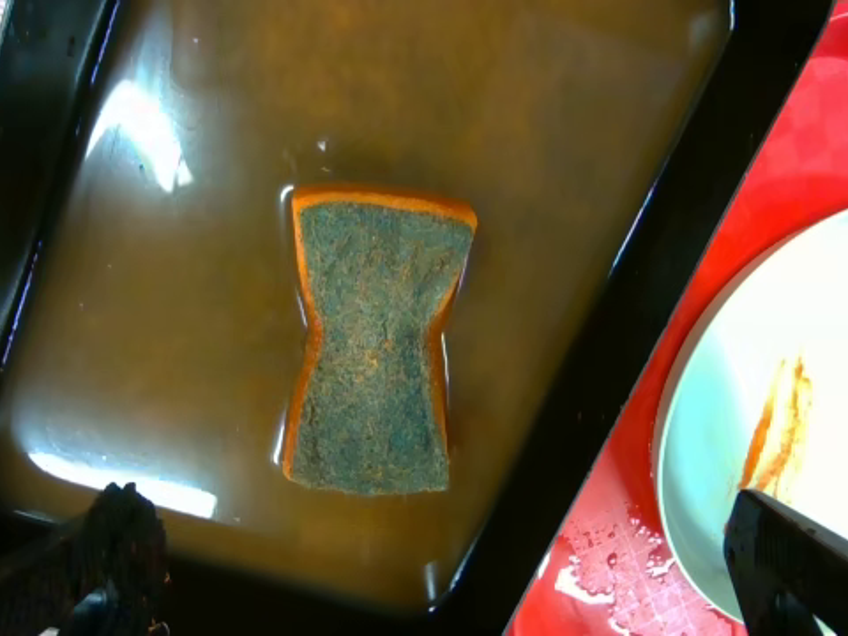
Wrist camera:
The sponge is located 8.0 cm from the end effector's fingertips.
